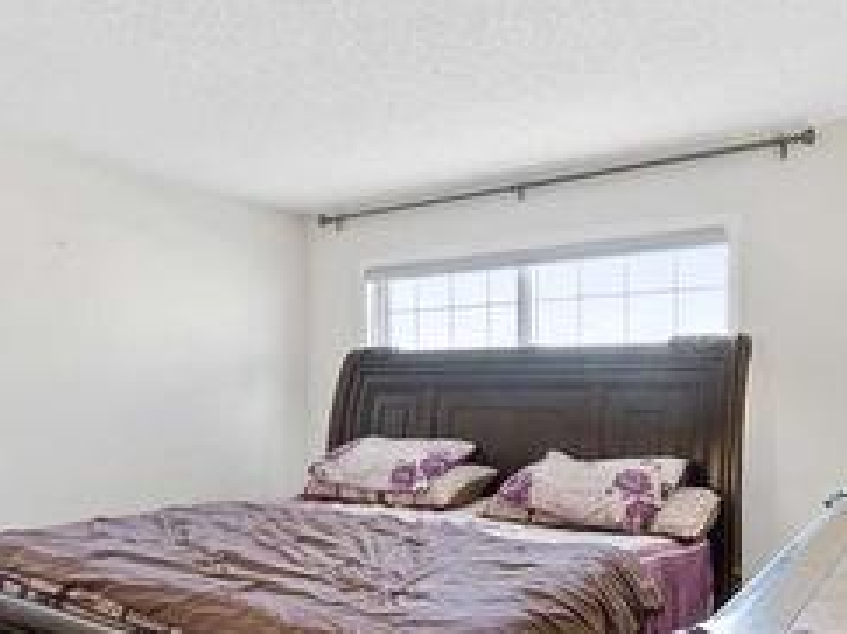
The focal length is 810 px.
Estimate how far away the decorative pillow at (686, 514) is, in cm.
283.2
